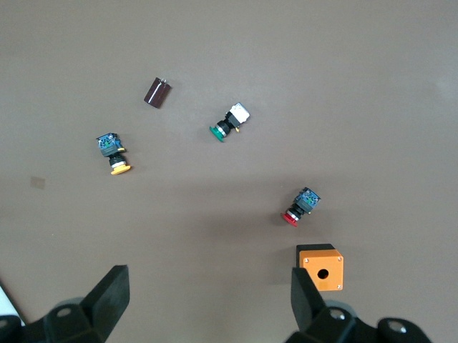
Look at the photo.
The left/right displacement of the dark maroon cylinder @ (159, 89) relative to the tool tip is 12.0cm left.
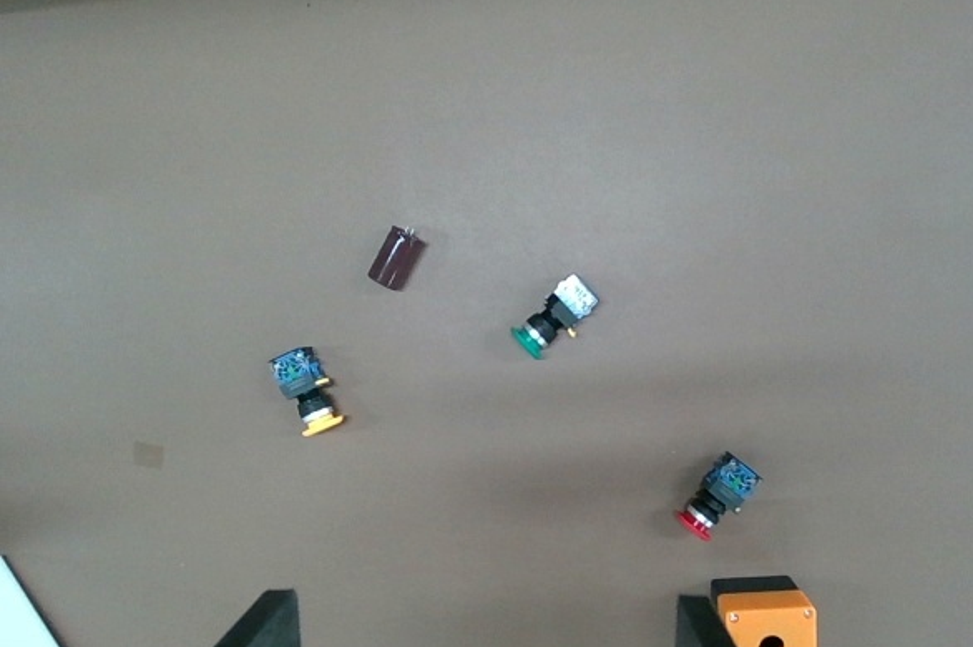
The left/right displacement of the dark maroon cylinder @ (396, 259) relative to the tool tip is 10.8cm left.
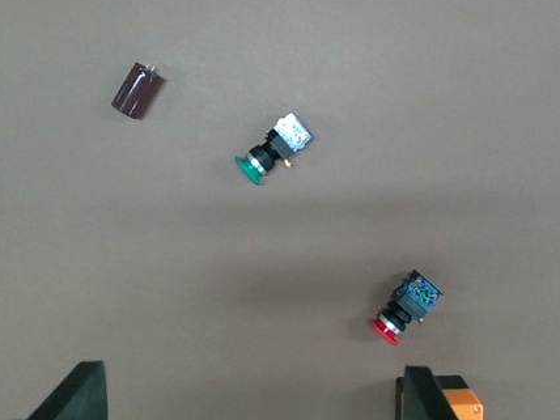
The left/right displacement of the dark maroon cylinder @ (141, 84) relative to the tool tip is 13.6cm left.
